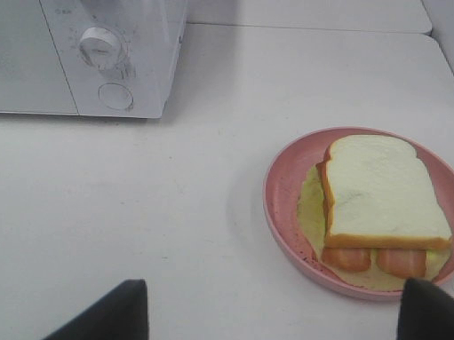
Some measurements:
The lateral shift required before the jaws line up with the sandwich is 92 millimetres right.
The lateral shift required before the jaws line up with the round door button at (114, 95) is 168 millimetres left.
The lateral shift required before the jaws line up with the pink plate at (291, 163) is 25 millimetres right.
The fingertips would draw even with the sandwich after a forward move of 245 millimetres.
